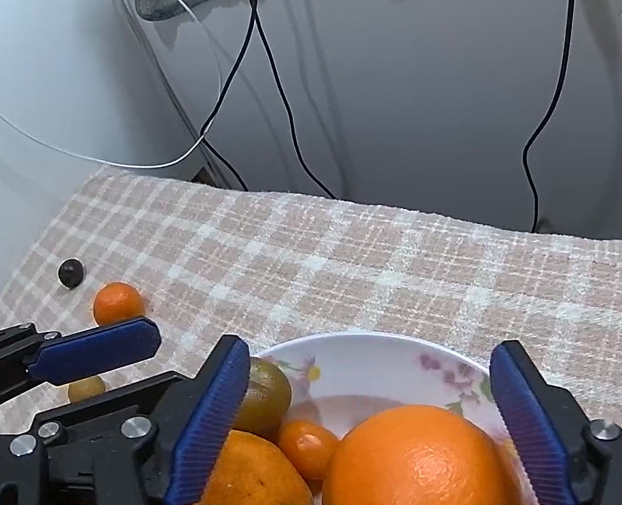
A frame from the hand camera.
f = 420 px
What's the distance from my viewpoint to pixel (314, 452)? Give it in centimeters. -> Looks like 15.3 cm.
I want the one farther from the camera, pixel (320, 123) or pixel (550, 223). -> Pixel (320, 123), I'd say.
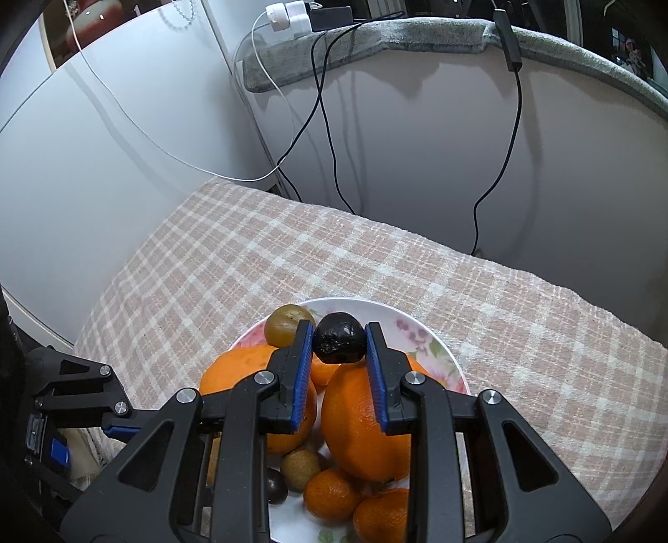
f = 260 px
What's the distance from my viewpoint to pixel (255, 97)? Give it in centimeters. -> Looks like 42.3 cm.
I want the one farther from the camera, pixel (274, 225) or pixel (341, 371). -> Pixel (274, 225), I'd say.
